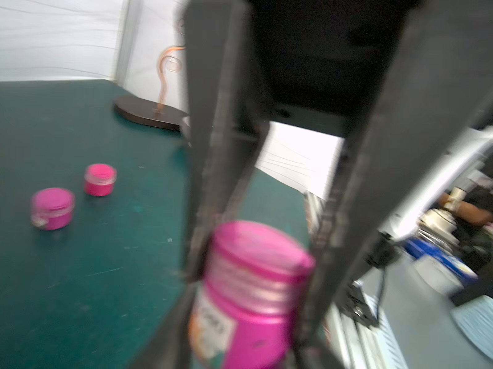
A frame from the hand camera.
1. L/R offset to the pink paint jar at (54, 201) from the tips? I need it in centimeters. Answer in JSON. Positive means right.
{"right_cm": -20.5}
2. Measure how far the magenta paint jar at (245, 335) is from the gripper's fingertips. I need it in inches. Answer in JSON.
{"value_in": 1.3}
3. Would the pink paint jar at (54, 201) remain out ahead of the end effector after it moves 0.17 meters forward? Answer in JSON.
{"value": false}
